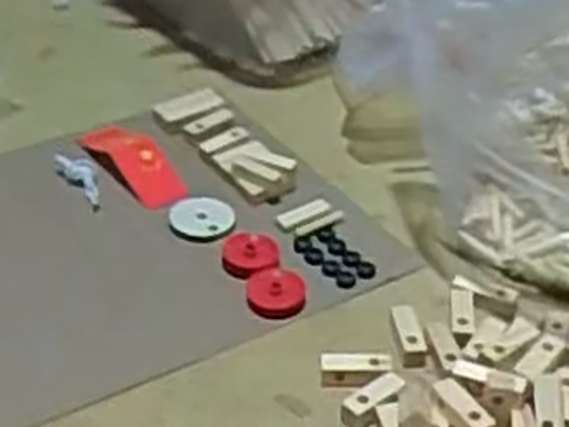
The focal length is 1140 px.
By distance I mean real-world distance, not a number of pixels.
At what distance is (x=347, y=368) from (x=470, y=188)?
15.6 centimetres

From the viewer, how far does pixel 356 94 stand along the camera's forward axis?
0.666 metres

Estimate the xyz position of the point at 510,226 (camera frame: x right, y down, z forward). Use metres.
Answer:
(0.113, 0.007, 0.574)

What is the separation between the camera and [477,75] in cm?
66.6

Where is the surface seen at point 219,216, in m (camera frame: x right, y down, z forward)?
(-0.033, 0.001, 0.580)

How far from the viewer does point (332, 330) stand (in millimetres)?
517

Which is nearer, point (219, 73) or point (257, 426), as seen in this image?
point (257, 426)

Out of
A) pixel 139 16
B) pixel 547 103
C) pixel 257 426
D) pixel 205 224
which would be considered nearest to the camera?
pixel 257 426

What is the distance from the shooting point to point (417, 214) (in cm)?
61.5

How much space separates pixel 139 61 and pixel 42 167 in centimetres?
15.6

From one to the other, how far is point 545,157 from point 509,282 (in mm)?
94

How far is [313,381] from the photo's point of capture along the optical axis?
492 millimetres

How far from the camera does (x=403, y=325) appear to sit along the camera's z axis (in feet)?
1.672

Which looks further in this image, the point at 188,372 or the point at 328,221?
the point at 328,221

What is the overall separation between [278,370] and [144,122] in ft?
0.693

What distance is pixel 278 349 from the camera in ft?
1.669

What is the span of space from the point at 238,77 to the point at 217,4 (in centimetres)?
4.5

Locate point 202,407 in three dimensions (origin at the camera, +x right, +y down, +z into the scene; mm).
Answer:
(-36, 84, 489)

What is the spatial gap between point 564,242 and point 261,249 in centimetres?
14.7

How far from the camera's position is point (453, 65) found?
0.672 m

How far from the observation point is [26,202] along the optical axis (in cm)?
60.7

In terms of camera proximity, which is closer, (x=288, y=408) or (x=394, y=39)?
(x=288, y=408)

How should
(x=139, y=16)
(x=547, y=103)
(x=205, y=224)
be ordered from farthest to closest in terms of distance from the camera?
(x=139, y=16)
(x=547, y=103)
(x=205, y=224)
